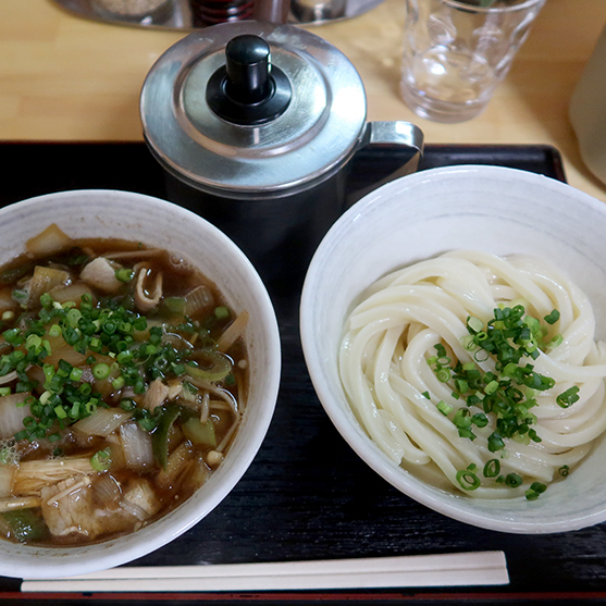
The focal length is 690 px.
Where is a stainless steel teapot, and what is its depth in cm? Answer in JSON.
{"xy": [262, 134], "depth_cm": 31.0}
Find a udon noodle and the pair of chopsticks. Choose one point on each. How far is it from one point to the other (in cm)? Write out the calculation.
Udon noodle: at (479, 372), depth: about 28.2 cm
Pair of chopsticks: at (293, 573), depth: about 28.6 cm
Offset across the image: about 11.3 cm
Depth offset = 28.6 - 28.2 = 0.4 cm
Distance = sqrt(offset across the image^2 + depth offset^2) = sqrt(11.3^2 + 0.4^2) = 11.3 cm
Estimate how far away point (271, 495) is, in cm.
30.3
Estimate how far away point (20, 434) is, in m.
0.276
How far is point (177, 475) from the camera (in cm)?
27.8
